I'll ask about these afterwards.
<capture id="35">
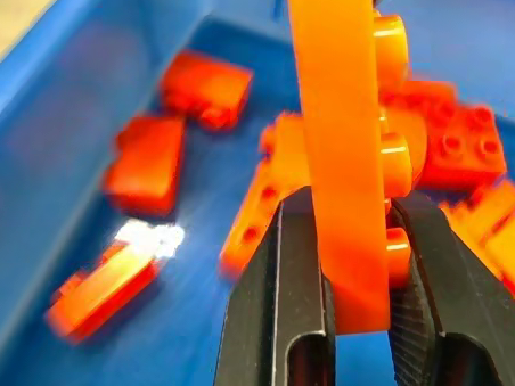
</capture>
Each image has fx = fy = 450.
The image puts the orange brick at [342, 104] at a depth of six centimetres.
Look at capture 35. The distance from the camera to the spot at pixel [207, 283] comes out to fifteen centimetres.
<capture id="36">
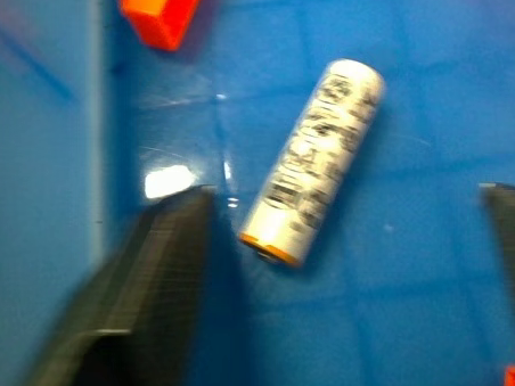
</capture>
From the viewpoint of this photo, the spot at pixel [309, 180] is nine centimetres away.
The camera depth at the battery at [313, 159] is ten centimetres.
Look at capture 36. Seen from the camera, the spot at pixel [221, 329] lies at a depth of ten centimetres.
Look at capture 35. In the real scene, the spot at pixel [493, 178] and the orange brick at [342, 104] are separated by fourteen centimetres, point to point.
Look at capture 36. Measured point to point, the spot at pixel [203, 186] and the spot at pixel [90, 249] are three centimetres apart.
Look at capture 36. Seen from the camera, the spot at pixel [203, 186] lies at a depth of ten centimetres.
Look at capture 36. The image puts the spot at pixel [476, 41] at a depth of eleven centimetres.
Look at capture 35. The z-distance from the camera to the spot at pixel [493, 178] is seventeen centimetres.
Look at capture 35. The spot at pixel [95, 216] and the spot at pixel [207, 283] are five centimetres apart.
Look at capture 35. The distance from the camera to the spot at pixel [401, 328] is seven centimetres.
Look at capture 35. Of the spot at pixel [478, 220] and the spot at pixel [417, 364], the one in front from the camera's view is the spot at pixel [417, 364].
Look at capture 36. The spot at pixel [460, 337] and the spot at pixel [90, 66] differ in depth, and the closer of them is the spot at pixel [460, 337].
